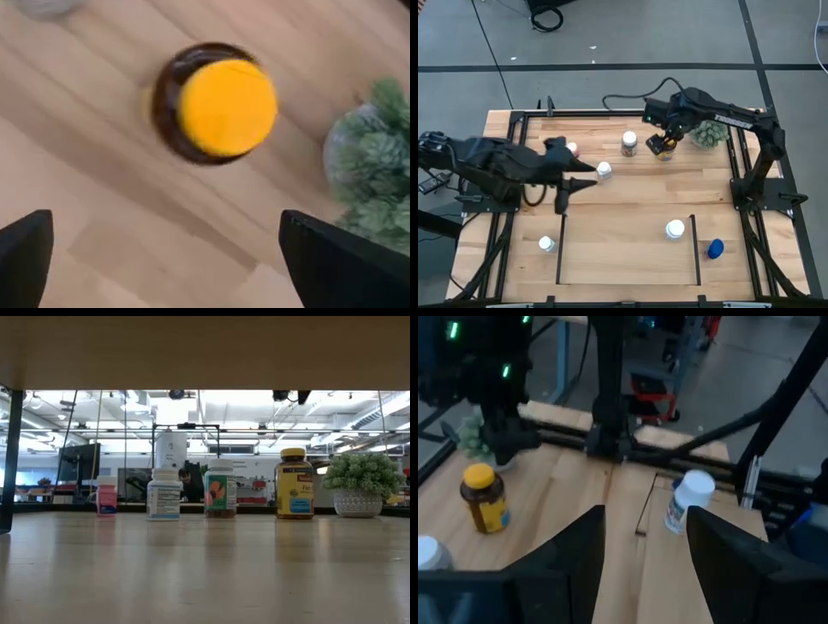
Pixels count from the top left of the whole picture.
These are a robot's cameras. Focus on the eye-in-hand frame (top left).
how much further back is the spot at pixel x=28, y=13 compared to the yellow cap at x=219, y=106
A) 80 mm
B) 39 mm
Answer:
A
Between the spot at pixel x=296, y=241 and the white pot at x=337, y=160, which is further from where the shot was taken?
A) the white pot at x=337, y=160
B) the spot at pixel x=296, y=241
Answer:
A
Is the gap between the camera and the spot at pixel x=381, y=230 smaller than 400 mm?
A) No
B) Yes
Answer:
B
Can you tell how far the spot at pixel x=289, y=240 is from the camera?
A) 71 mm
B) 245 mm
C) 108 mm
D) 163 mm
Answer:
C
